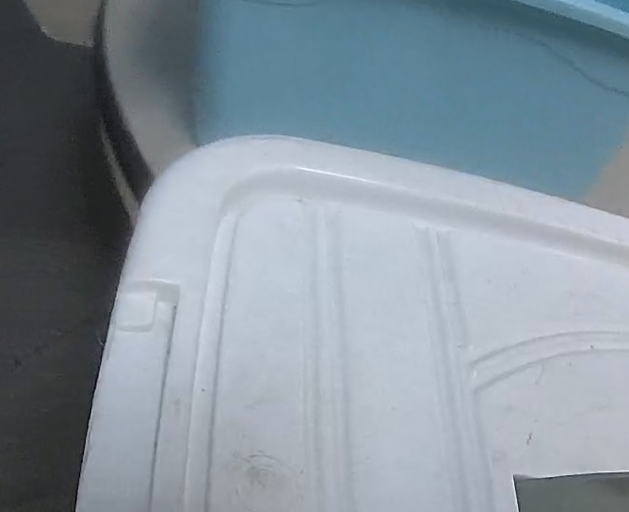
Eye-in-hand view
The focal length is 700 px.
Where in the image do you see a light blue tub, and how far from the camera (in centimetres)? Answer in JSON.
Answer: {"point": [418, 45], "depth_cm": 37.8}
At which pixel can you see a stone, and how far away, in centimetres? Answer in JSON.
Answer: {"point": null, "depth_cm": null}
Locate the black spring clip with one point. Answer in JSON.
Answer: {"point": null}
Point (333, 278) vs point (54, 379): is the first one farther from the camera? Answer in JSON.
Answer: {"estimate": false}
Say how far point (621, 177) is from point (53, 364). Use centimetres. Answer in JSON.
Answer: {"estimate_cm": 55.4}
